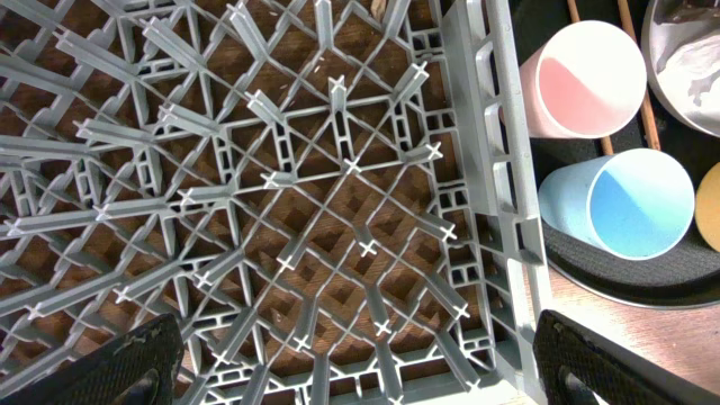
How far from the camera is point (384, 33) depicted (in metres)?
0.304

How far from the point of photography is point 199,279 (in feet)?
0.940

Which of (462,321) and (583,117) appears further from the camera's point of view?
(462,321)

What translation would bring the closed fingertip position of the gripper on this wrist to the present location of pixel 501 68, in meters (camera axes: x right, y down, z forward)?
(0.089, -0.119, 0.133)

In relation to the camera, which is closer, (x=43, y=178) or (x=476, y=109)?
(x=476, y=109)

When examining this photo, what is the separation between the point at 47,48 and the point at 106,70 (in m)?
0.077

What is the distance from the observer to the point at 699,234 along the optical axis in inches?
13.44

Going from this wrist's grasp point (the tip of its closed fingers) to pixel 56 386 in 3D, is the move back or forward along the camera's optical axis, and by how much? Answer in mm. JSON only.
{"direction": "back", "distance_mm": 35}

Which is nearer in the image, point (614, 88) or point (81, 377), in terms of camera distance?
point (81, 377)

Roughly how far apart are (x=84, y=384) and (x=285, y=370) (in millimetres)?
288

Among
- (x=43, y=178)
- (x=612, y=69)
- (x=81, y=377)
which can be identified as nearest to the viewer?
(x=81, y=377)

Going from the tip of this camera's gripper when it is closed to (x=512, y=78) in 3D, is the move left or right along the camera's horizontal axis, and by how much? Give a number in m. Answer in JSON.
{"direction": "right", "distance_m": 0.095}

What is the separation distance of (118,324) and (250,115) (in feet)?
0.693

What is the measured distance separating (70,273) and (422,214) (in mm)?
302

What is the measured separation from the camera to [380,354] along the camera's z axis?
0.305 meters

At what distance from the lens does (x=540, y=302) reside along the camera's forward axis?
0.777ft

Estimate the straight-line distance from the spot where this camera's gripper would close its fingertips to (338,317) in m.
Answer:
0.239

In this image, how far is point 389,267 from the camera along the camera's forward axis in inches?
12.62

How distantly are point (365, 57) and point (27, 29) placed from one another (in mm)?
274

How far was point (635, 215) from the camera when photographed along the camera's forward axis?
0.281m

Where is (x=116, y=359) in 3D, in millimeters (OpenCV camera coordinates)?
(-48, 31, 71)

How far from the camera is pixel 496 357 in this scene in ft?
1.047

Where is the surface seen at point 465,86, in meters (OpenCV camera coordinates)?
(0.081, -0.091, 0.282)

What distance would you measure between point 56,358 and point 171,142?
198mm

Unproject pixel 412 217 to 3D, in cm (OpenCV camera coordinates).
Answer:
(4.5, 1.3, 32.0)

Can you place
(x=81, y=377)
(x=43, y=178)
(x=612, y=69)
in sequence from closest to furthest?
(x=81, y=377)
(x=612, y=69)
(x=43, y=178)

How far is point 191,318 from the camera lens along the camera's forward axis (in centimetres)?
30.9
